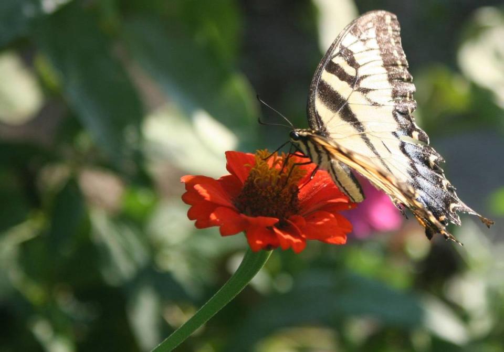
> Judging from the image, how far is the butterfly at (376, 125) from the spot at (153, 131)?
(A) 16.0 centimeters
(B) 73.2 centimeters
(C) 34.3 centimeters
A
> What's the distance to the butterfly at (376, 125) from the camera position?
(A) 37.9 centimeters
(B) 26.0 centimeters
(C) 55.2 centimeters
A
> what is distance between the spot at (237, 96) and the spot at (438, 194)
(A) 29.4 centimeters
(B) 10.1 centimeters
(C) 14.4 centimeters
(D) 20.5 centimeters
C
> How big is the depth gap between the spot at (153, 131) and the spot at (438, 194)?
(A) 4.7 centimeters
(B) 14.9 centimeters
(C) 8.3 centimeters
B
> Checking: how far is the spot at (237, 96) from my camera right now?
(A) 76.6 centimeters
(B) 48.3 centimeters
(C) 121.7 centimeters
B
